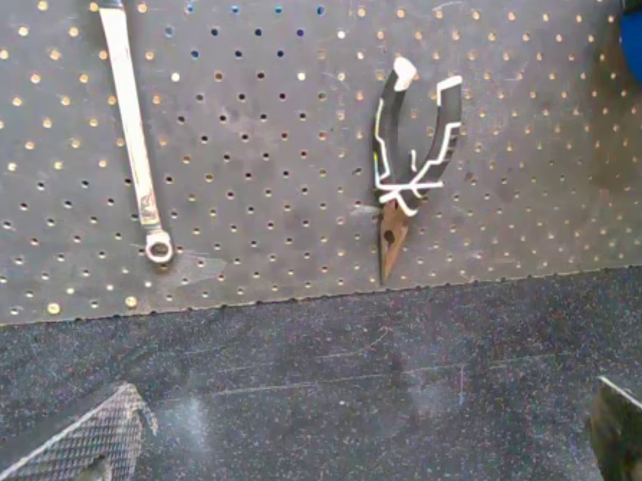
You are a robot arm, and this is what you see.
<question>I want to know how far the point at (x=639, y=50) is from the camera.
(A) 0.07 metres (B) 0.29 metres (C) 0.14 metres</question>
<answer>B</answer>
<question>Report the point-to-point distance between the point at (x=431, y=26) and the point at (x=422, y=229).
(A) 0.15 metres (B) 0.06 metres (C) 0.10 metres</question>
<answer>A</answer>
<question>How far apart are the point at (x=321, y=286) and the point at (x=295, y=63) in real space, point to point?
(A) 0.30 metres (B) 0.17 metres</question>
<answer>B</answer>
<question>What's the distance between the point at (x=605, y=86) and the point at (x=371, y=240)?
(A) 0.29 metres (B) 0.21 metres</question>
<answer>B</answer>
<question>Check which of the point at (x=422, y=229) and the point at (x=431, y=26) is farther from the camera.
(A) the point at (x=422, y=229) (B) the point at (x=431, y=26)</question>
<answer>A</answer>
